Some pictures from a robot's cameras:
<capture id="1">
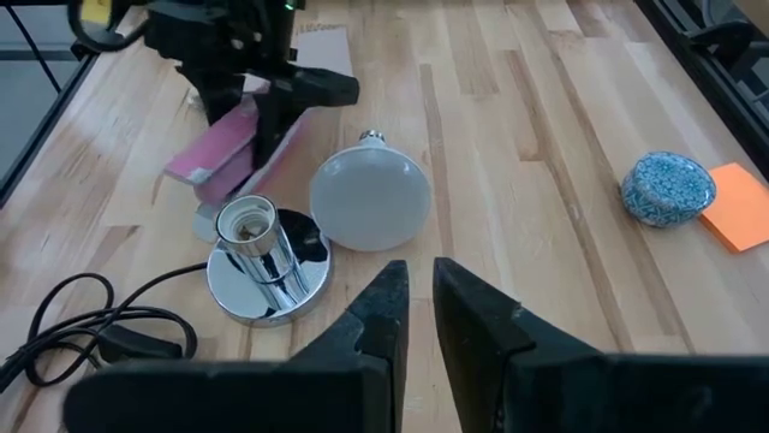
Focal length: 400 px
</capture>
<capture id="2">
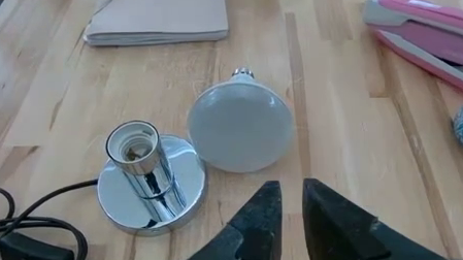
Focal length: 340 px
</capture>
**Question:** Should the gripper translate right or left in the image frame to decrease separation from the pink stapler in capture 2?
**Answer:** Right.

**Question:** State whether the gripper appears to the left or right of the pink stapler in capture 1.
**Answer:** Right.

